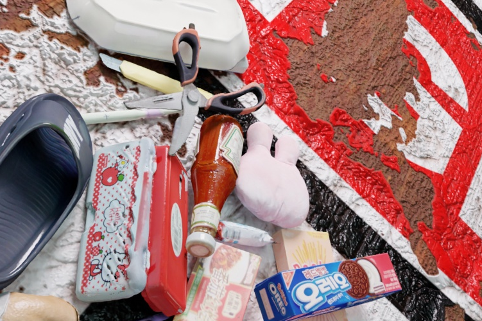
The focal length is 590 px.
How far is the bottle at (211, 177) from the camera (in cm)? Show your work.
Edge pixels: (227, 115), (194, 257)
True span parallel to the image plane ≈ 18.1 cm
Span in pixels = sqrt((227 - 194)^2 + (257 - 115)^2) = 146 px
Depth = focal length * true span / span in pixels = 590 * 18.1 / 146 = 73.1 cm
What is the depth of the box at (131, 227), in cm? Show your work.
Edge pixels: (144, 138), (126, 298)
True span parallel to the image plane ≈ 18.5 cm
Span in pixels = sqrt((144 - 126)^2 + (298 - 138)^2) = 161 px
Depth = focal length * true span / span in pixels = 590 * 18.5 / 161 = 67.8 cm
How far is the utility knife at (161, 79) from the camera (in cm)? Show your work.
Edge pixels: (99, 56), (210, 98)
True span parallel to the image plane ≈ 16.0 cm
Span in pixels = sqrt((210 - 99)^2 + (98 - 56)^2) = 119 px
Depth = focal length * true span / span in pixels = 590 * 16.0 / 119 = 79.3 cm
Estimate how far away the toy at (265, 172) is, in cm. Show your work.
Edge pixels: (265, 123), (265, 221)
True span parallel to the image plane ≈ 13.5 cm
Span in pixels = 221 - 123 = 98 px
Depth = focal length * true span / span in pixels = 590 * 13.5 / 98 = 81.3 cm
